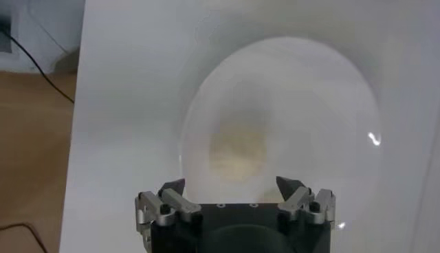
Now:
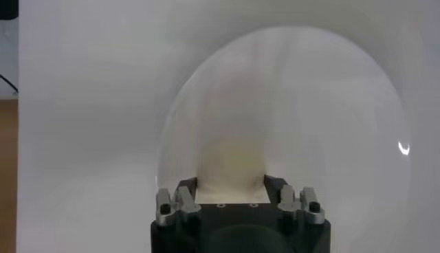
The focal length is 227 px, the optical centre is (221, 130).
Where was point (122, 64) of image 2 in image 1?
[158, 57]
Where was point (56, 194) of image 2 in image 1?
[99, 157]
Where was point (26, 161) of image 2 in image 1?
[78, 129]
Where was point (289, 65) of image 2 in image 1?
[289, 69]
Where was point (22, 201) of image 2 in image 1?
[72, 160]
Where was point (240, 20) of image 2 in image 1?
[253, 29]
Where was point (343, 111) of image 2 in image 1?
[330, 110]
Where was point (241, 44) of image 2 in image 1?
[254, 49]
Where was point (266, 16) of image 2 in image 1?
[274, 27]
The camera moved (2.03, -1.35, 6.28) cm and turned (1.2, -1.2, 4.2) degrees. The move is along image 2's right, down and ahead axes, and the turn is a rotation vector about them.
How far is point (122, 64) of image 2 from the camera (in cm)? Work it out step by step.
Same point in image 1: (158, 57)
Lens distortion: small
Corrected for the turn = (158, 57) rotated by (-1.2, 1.2, -4.2) degrees = (159, 67)
Shift in x = 159 - 122 = 37 px
Pixels from centre = 159 - 221 = -62 px
Depth = (focal length × move right - pixels from centre × move ahead) / shift = (227 × 2.03 - (-62) × 6.28) / 37 = (460.81 - (-389.36)) / 37 = 850.17 / 37 = 23.0 cm
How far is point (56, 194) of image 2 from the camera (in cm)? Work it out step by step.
Same point in image 1: (99, 157)
Lens distortion: small
Corrected for the turn = (99, 157) rotated by (-1.2, 1.2, -4.2) degrees = (107, 170)
Shift in x = 107 - 56 = 51 px
Pixels from centre = 107 - 221 = -114 px
Depth = (focal length × move right - pixels from centre × move ahead) / shift = (227 × 2.03 - (-114) × 6.28) / 51 = (460.81 - (-715.92)) / 51 = 1176.73 / 51 = 23.1 cm
